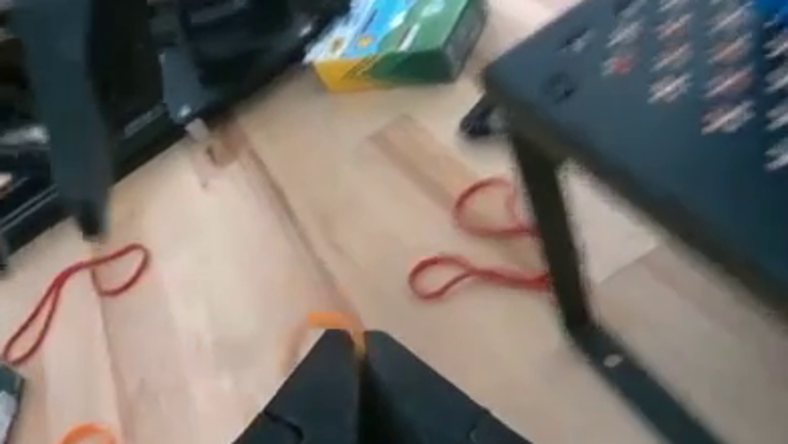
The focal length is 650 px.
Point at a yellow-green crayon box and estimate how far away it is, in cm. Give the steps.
Position in the image: (400, 45)
Endpoints: (317, 42), (482, 28)
Size in pixels = √((482 − 317)² + (42 − 28)²) = 166 px
Physical size ≈ 11.1 cm
Depth = focal length × physical size / size in pixels = 650 × 11.1 / 166 = 43.5 cm
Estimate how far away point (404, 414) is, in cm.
7.5
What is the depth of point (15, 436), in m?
0.378
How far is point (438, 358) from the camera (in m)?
0.288
